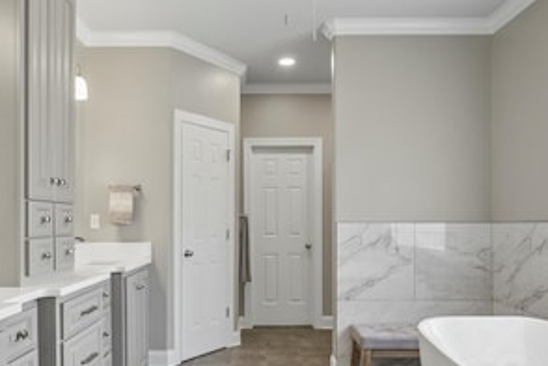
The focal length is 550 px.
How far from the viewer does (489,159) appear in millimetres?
4310

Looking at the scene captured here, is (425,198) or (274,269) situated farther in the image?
(274,269)

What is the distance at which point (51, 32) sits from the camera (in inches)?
102

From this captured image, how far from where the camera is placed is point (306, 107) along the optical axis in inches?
247

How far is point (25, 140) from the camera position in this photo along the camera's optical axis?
89.1 inches

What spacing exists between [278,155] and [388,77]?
214 cm

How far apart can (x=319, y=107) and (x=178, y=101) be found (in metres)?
2.15

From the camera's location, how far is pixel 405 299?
4.20 meters

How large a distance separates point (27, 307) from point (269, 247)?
14.1 feet

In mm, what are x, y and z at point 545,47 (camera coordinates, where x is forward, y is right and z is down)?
(3612, 1684, -831)

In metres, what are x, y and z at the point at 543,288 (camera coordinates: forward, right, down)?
(3.51, 1.67, 0.67)

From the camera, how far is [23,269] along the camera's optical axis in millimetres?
2212

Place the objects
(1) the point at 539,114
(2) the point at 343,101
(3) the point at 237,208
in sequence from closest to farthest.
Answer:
(1) the point at 539,114 → (2) the point at 343,101 → (3) the point at 237,208

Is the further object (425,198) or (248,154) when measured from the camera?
(248,154)

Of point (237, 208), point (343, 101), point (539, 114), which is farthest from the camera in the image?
point (237, 208)

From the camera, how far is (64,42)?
2.76 m

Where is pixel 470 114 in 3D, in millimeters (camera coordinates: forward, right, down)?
(4348, 1491, -505)

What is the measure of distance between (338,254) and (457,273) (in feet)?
2.97

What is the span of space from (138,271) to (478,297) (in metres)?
2.53

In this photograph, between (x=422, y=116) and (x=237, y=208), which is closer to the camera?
(x=422, y=116)

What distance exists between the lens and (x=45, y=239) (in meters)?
2.46

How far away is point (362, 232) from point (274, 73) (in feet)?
7.32

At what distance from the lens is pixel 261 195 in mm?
6221
